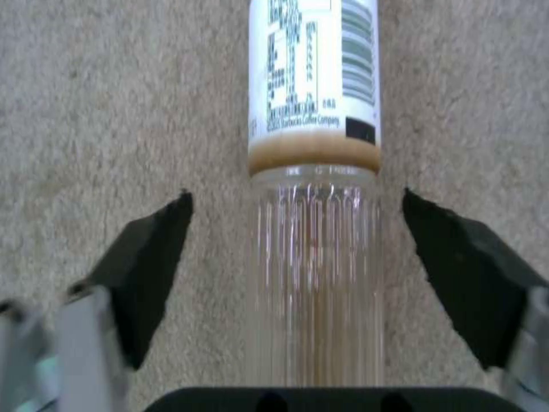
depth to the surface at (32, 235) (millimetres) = 149
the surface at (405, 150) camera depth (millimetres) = 128
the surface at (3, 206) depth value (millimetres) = 151
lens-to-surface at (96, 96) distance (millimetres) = 148
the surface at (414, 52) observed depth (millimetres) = 129
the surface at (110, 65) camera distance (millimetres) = 147
